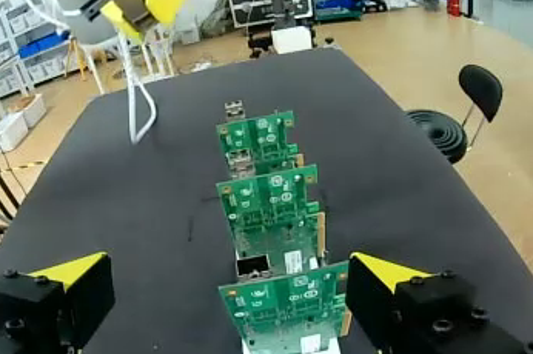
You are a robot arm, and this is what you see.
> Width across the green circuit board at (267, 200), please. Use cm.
5.6 cm
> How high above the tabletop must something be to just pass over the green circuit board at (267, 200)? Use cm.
14.0 cm
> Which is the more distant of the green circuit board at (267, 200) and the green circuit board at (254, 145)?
the green circuit board at (254, 145)
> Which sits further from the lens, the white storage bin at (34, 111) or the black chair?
the white storage bin
